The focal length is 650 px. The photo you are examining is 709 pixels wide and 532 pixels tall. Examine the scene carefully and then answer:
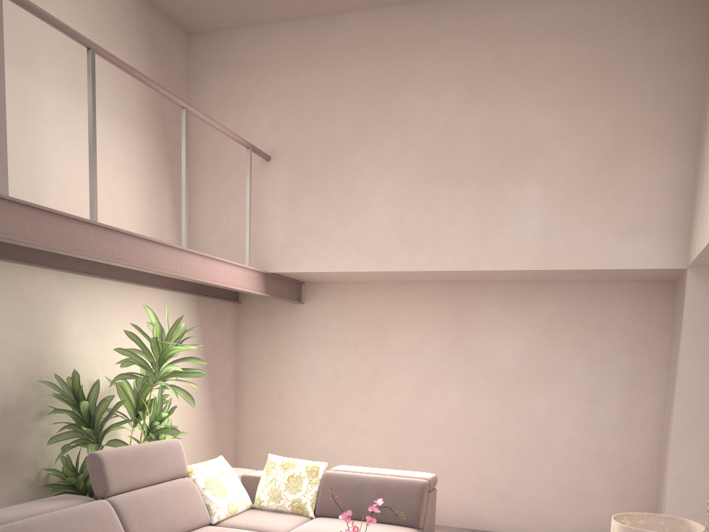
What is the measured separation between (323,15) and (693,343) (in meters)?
3.88

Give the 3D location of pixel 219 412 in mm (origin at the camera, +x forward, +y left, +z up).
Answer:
(6309, 1331, -1402)

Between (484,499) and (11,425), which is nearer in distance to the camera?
(11,425)

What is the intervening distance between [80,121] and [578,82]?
11.7 feet

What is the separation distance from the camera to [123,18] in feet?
18.5

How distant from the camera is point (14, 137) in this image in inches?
179

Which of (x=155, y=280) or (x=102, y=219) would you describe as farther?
(x=155, y=280)

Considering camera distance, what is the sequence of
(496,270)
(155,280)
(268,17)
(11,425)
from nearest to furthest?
1. (11,425)
2. (496,270)
3. (155,280)
4. (268,17)

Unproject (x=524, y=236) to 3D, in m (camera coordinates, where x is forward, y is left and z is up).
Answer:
(5.16, -1.29, 0.21)

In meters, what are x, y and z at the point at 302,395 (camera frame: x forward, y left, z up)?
(6.37, 0.52, -1.24)

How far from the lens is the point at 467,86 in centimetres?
550

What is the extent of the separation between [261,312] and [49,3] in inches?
114

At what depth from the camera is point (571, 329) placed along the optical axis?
558 centimetres

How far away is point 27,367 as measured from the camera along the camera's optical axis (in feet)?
14.0

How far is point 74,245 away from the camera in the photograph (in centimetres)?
382

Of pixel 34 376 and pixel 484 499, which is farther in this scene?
pixel 484 499

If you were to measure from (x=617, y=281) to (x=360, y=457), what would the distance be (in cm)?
276

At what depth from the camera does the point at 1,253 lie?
4.19 meters

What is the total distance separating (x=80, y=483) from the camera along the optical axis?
4228 mm

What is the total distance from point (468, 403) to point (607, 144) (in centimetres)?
231

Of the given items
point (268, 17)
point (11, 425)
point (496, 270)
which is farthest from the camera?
point (268, 17)

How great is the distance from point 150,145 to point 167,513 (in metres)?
3.21

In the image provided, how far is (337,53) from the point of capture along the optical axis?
19.4 ft
